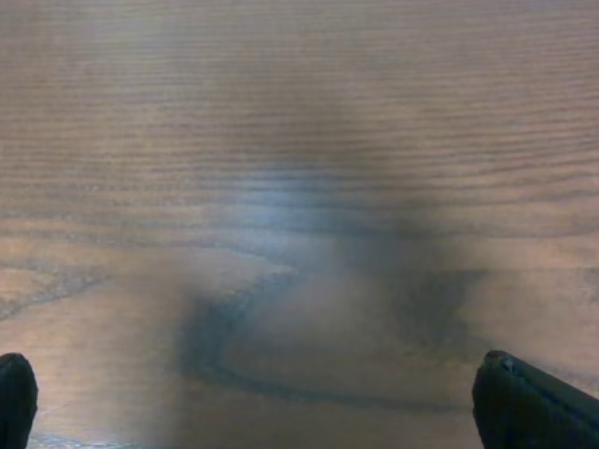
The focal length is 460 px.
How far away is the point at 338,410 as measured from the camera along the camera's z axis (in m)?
0.169

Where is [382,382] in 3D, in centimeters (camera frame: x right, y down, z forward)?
(3.1, 5.9, 17.5)

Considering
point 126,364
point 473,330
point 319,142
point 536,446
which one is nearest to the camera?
point 536,446

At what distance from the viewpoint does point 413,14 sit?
265 mm

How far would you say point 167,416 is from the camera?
0.161m

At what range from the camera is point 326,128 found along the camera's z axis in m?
0.224

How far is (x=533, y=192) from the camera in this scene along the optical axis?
0.219 metres

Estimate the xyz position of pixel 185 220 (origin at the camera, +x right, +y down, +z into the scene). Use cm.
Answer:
(-5.0, -0.2, 19.5)

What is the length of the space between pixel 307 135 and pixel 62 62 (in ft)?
0.444

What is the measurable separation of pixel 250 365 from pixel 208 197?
75 mm

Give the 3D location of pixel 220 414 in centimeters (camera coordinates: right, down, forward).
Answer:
(-2.9, 6.9, 16.3)

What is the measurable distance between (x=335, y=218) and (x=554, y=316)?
0.095 metres

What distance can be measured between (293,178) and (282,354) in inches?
3.10

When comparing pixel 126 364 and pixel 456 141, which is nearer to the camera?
pixel 126 364

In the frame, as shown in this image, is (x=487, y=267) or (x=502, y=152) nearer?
(x=487, y=267)

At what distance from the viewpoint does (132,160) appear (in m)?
0.205

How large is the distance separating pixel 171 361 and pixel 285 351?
1.72 inches

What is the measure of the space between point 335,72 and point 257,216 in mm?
94

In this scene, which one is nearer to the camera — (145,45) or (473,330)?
(473,330)

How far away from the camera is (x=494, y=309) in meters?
0.192

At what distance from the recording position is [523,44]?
26.2 centimetres

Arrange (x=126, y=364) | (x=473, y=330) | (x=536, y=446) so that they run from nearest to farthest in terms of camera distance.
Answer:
1. (x=536, y=446)
2. (x=126, y=364)
3. (x=473, y=330)

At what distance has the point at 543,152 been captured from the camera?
0.230 m
